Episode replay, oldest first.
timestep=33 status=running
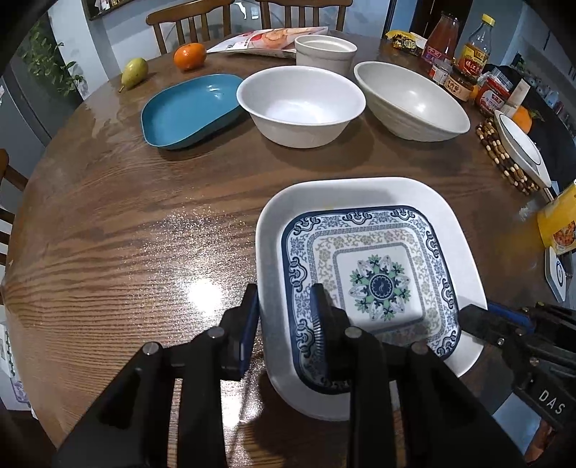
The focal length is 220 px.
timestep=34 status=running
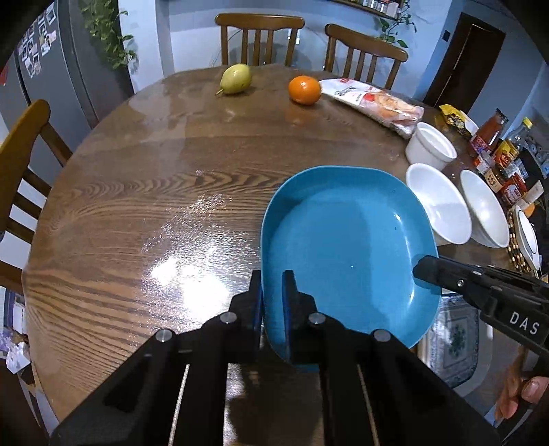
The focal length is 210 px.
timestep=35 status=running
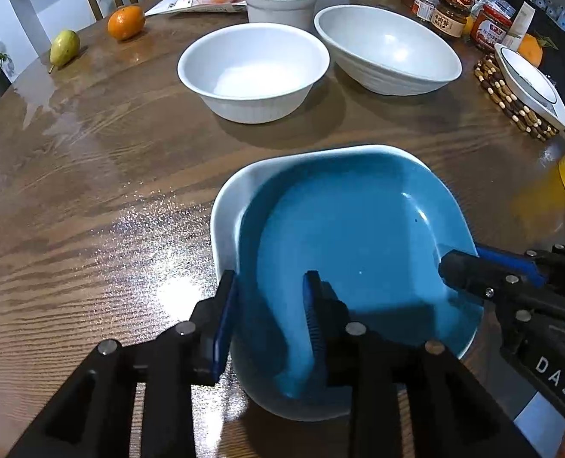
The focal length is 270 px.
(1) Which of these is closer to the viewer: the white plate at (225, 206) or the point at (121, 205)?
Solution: the white plate at (225, 206)
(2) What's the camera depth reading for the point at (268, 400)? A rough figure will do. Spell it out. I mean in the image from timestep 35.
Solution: one hundred five millimetres
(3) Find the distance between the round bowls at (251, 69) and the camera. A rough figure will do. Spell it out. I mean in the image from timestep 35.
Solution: two hundred fifteen millimetres
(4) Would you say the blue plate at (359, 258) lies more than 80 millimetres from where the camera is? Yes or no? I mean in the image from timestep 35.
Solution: yes
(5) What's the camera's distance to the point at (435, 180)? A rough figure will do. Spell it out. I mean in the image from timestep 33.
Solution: one hundred ninety-one millimetres
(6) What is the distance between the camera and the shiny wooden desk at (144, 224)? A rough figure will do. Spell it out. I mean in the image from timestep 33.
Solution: one hundred sixty-three millimetres
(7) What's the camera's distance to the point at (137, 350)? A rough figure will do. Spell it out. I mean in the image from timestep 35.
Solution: seventy-three millimetres
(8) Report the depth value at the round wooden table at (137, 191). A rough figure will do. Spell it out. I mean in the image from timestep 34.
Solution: two hundred twelve millimetres
